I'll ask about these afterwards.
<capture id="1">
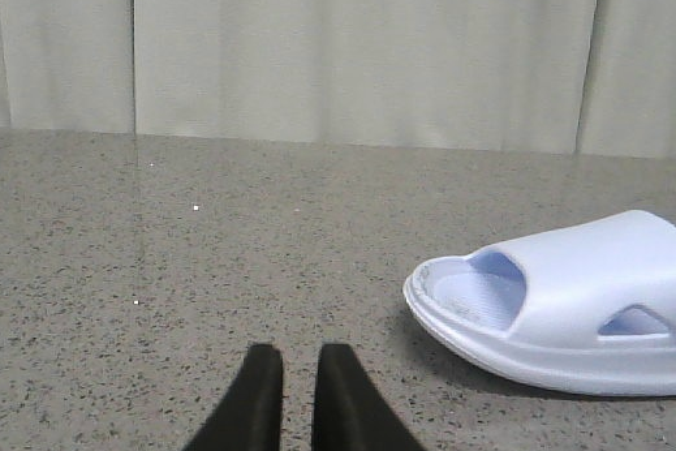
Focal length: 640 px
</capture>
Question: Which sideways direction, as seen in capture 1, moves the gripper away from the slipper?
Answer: Left.

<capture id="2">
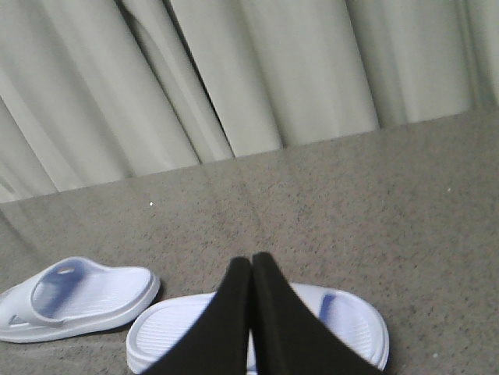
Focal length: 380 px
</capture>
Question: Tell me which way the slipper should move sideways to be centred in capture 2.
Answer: Right.

